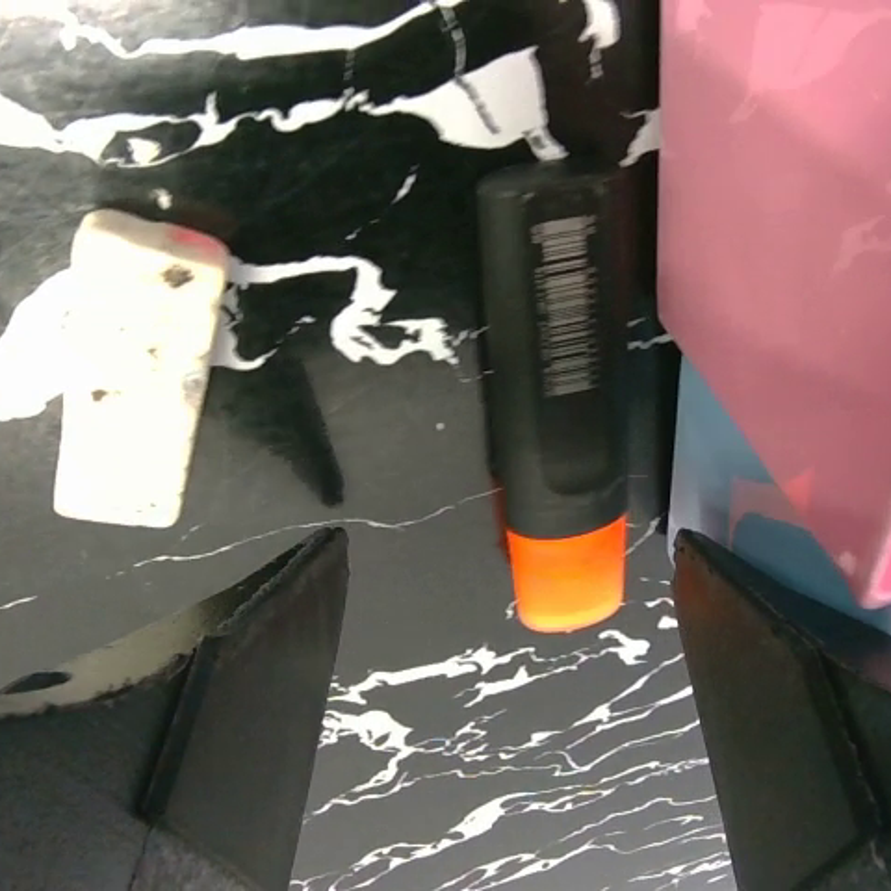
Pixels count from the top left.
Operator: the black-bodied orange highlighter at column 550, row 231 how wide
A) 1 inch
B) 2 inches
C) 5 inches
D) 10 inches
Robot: A
